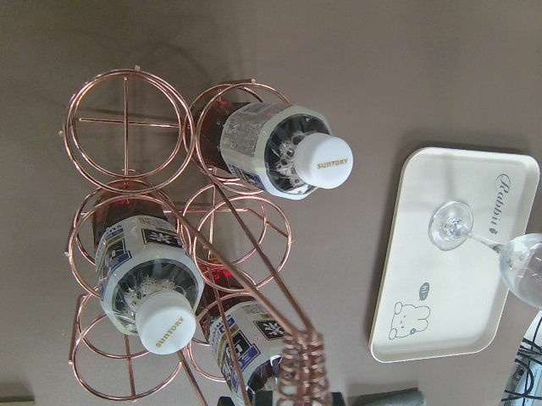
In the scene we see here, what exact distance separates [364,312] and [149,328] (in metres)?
0.378

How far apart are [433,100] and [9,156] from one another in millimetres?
460

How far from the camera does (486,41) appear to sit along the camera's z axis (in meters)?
0.476

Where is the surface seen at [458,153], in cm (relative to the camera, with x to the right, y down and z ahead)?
(23.8, -6.6, 50.1)

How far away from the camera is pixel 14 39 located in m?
0.342

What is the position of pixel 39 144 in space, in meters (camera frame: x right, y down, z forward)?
(-0.218, -0.057, 0.369)

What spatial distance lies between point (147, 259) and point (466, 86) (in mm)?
435

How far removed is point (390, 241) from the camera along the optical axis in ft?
1.662

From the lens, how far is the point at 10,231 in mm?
382

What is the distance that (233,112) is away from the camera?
0.337 meters

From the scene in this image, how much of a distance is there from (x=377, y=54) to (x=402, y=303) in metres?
0.330

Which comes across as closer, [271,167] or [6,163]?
[271,167]

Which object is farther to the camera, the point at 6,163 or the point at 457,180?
the point at 457,180

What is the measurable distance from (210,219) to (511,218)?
0.431 m

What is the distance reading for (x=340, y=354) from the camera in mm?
541

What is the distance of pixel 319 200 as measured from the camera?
46.9 cm

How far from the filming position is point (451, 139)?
1.638 ft

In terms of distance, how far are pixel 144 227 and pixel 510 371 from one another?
669 millimetres

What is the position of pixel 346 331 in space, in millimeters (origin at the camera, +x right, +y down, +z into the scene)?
(102, 172, 534)

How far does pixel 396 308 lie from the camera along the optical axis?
54.7 centimetres

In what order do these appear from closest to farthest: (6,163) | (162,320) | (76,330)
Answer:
1. (162,320)
2. (6,163)
3. (76,330)

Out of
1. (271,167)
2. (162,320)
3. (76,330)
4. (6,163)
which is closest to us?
(162,320)

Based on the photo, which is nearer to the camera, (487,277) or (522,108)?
(522,108)
